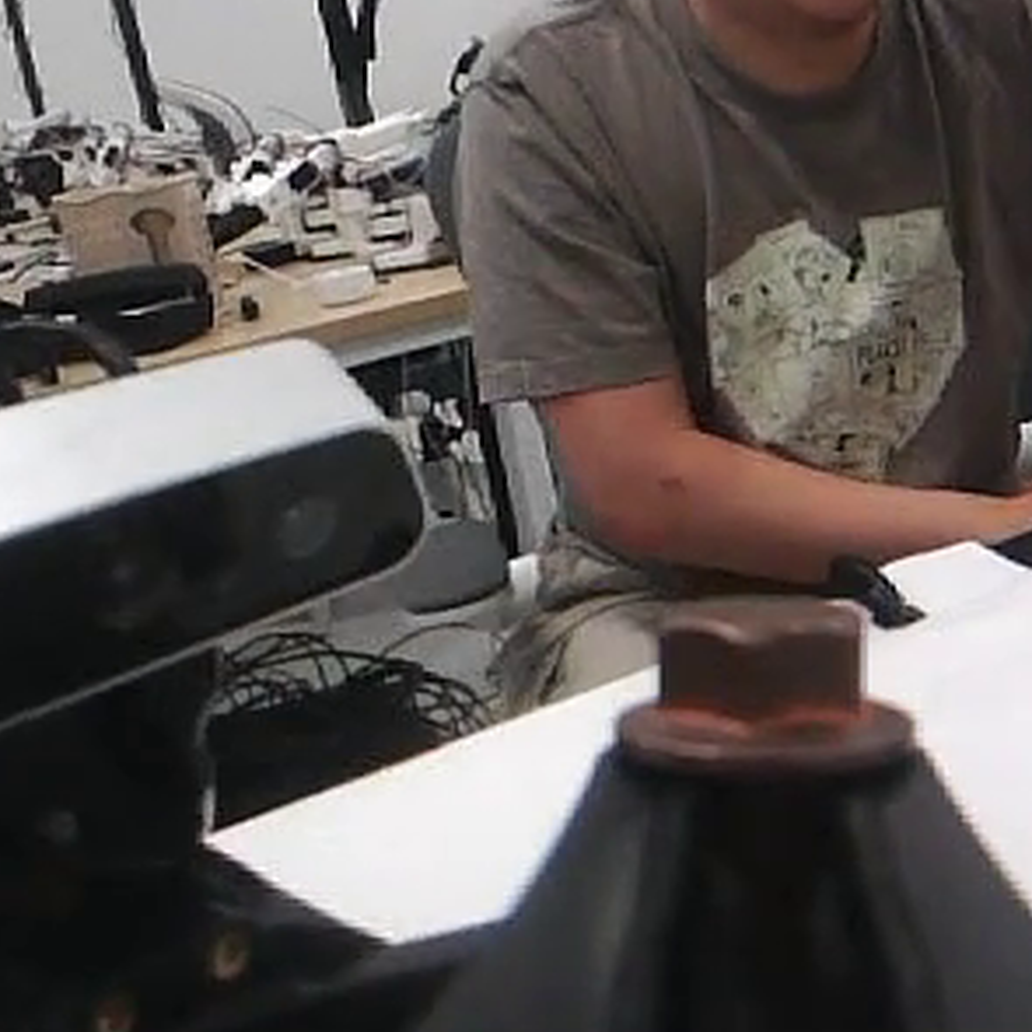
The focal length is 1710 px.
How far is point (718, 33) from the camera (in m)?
1.096
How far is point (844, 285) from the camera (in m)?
1.127
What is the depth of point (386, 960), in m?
0.199
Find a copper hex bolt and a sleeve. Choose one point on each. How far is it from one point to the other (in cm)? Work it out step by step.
Copper hex bolt: pixel (767, 697), depth ≈ 11.0 cm
Sleeve: pixel (564, 278), depth ≈ 110.1 cm
Gap in the image plane ≈ 15.6 cm
Depth gap = 110.1 - 11.0 = 99.1 cm
Distance = √(gap in the image plane² + depth gap²) = √(15.6² + 99.1²) = 100.3 cm
